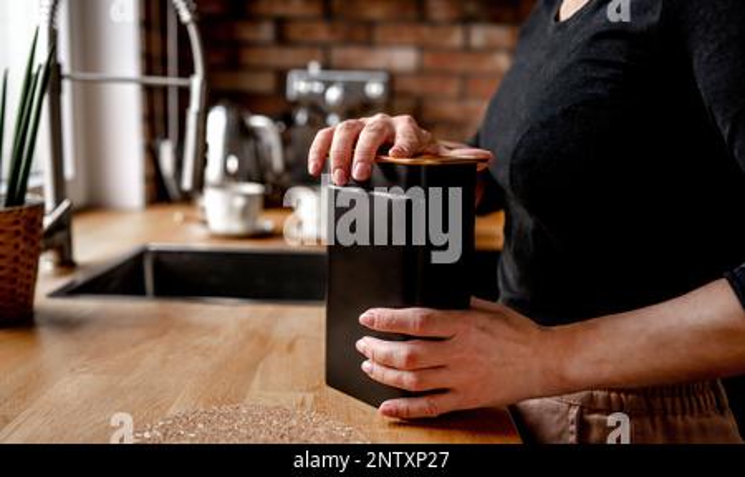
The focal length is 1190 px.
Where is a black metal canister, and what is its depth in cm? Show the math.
Location: (396, 257)
Endpoints: (333, 386), (439, 158)
Apparent span = sqrt((439 - 333)**2 + (386 - 158)**2) = 251 px
True span ~ 22.0 cm
Depth = focal length * true span / apparent span = 1190 * 22.0 / 251 = 104.3 cm
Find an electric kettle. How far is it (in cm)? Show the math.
Location: (242, 149)
Endpoints: (209, 113), (280, 186)
Apparent span = sqrt((280 - 209)**2 + (186 - 113)**2) = 102 px
True span ~ 16.8 cm
Depth = focal length * true span / apparent span = 1190 * 16.8 / 102 = 196.0 cm
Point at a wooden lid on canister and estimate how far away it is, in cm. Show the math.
Location: (432, 159)
Endpoints: (376, 159), (489, 159)
Apparent span = 489 - 376 = 113 px
True span ~ 9.7 cm
Depth = focal length * true span / apparent span = 1190 * 9.7 / 113 = 102.2 cm
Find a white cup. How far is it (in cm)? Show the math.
Location: (234, 209)
Endpoints: (204, 209), (262, 207)
Apparent span = sqrt((262 - 204)**2 + (209 - 207)**2) = 58 px
True span ~ 8.5 cm
Depth = focal length * true span / apparent span = 1190 * 8.5 / 58 = 174.4 cm
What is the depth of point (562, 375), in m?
1.059
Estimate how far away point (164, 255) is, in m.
1.670
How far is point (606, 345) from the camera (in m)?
1.060
